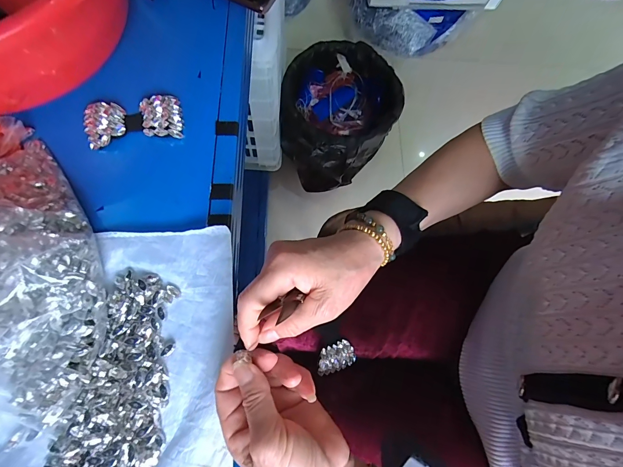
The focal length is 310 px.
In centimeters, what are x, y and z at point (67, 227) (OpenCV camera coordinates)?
(-19.8, -0.5, 25.7)

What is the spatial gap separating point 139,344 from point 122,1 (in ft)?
1.119

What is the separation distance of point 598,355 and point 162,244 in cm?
33.0

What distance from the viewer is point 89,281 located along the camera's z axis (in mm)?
253

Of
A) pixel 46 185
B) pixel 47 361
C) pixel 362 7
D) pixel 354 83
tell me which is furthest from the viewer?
pixel 362 7

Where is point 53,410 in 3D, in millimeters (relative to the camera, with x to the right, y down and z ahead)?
(-194, 133, 235)

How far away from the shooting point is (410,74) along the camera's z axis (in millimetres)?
1259

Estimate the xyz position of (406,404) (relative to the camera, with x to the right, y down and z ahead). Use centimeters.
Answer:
(10.4, 18.9, 34.1)

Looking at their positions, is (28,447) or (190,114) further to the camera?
(190,114)

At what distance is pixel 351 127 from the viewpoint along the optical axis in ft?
2.805

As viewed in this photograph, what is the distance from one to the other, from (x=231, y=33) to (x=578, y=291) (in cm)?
40.1

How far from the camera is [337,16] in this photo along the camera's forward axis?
105.4 centimetres

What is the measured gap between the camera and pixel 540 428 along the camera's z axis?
21.6 cm

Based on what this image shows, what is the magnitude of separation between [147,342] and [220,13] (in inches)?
14.02

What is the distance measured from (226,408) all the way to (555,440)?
0.225 metres

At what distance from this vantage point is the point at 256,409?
8.15 inches

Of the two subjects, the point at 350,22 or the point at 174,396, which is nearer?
the point at 174,396

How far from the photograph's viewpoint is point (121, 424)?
0.240 m

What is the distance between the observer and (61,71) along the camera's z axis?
0.967ft

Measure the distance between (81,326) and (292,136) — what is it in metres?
0.602

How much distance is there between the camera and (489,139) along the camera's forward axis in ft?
0.953

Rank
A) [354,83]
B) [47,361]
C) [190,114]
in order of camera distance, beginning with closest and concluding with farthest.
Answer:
[47,361] < [190,114] < [354,83]

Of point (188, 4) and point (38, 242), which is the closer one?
point (38, 242)
